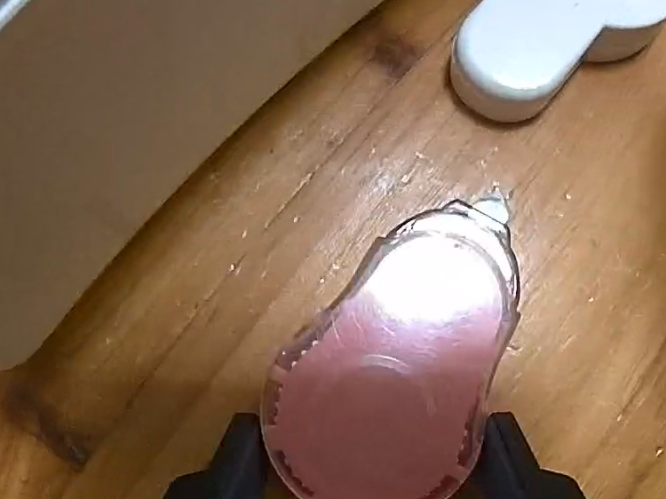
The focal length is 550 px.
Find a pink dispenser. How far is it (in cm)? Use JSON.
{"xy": [386, 387], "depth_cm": 10.9}
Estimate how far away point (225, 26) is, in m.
0.09
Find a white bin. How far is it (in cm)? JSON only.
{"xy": [191, 32], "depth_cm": 8.3}
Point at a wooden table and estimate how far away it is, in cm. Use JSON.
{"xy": [635, 405], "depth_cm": 12.3}
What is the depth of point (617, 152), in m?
0.13
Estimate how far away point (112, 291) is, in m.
0.13
